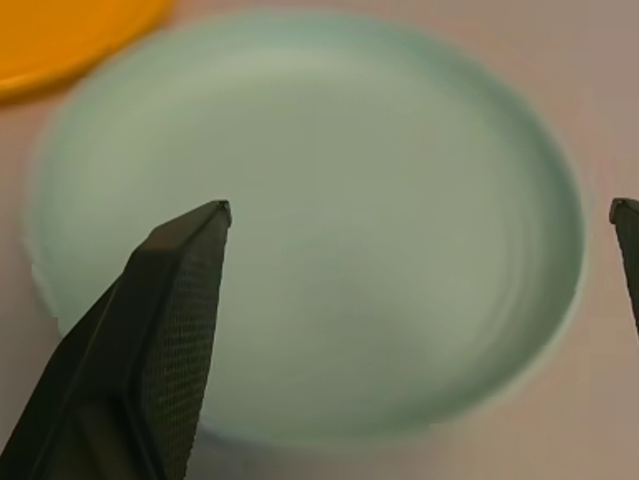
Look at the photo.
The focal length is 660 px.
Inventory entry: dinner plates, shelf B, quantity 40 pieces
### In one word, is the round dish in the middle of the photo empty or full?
Empty

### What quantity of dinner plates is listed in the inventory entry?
The entry lists 40 pieces.

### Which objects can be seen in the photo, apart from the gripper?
A pale green plate and part of an orange object

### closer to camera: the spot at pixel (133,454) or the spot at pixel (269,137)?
The spot at pixel (133,454), by the look of it.

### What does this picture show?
A robot gripper's dark fingers are open over a pale green plate on a light surface, with the edge of an orange object in the top left corner.

